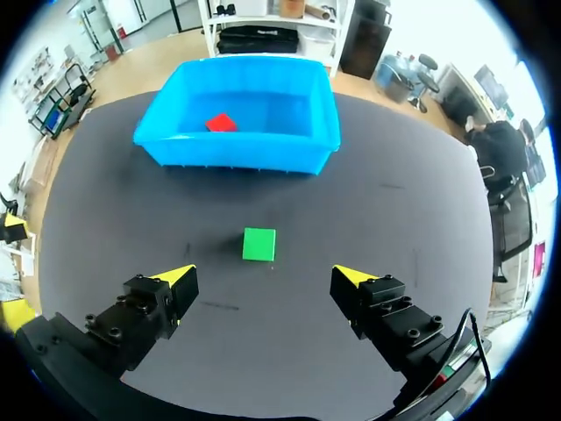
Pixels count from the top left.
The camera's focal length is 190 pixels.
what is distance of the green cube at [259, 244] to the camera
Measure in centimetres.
About 17.2 centimetres
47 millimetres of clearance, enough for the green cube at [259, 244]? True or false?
True
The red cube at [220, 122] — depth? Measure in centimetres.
About 21.3 centimetres
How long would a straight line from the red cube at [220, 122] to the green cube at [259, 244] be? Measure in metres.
About 0.156 metres
